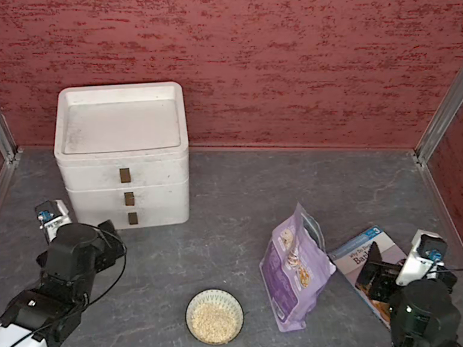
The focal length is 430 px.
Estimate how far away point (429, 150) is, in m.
1.235
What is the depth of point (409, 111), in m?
1.166
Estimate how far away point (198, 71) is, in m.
1.066
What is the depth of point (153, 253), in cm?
102.8
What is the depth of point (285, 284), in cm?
85.2
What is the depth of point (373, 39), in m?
0.998
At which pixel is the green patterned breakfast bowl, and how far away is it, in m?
(215, 316), 0.867 m
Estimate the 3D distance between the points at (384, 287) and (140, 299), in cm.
49.7
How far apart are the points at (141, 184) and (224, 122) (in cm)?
36.3
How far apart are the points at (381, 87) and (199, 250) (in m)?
0.619
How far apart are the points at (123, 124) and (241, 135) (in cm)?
40.3
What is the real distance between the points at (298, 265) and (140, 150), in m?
0.388
